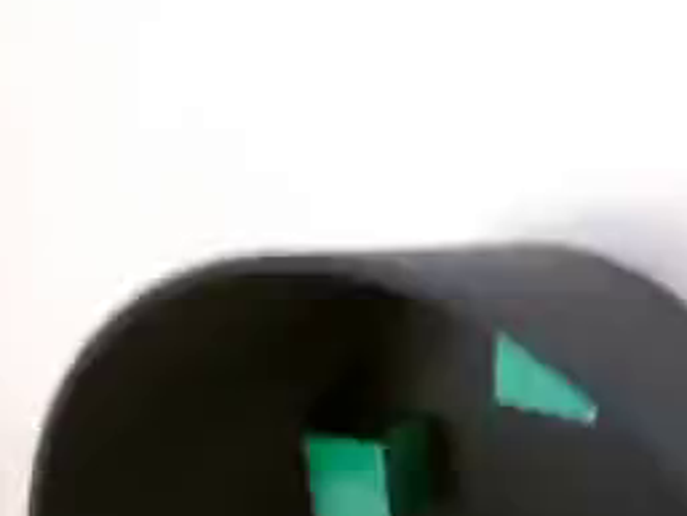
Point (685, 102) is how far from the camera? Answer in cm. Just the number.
18.1
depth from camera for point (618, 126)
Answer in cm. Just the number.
18.6
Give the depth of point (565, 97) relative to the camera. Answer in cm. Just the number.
18.9
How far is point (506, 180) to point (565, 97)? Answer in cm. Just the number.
2.0
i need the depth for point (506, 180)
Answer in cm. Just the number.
19.7
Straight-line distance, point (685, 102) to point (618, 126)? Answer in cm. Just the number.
1.2
